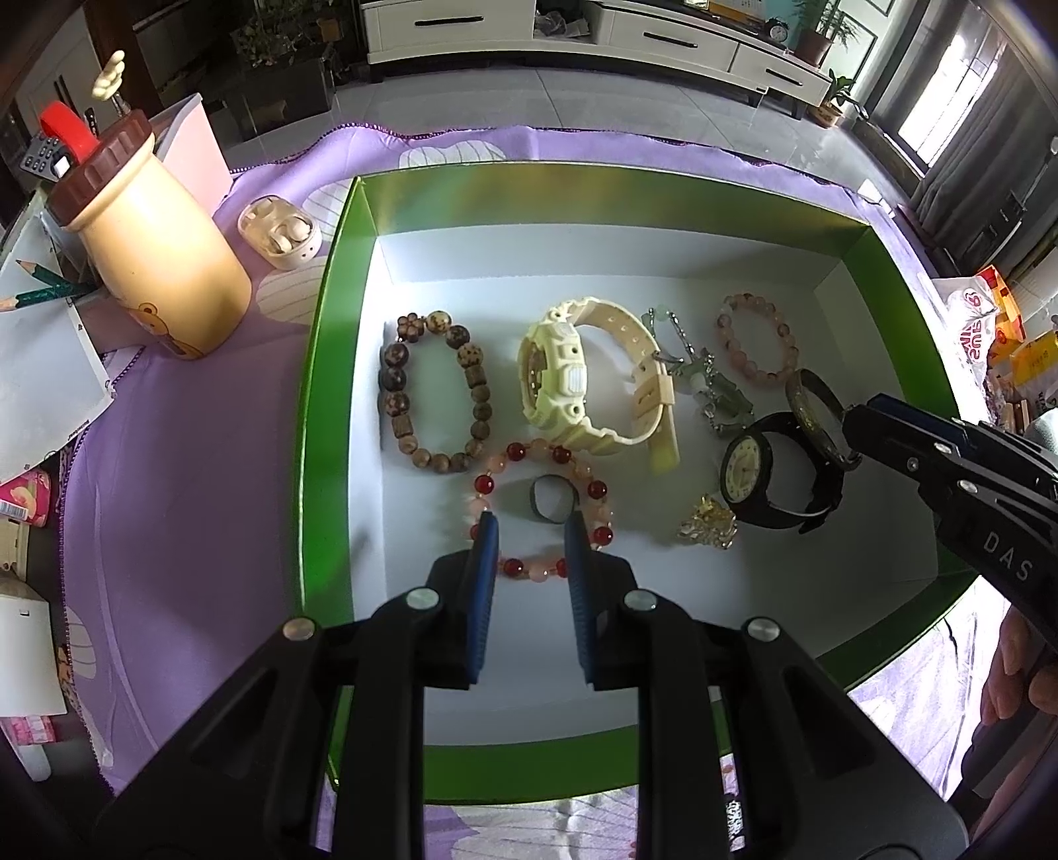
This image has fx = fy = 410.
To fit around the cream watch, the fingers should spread 6.3 centimetres.
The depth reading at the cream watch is 13.9 centimetres.
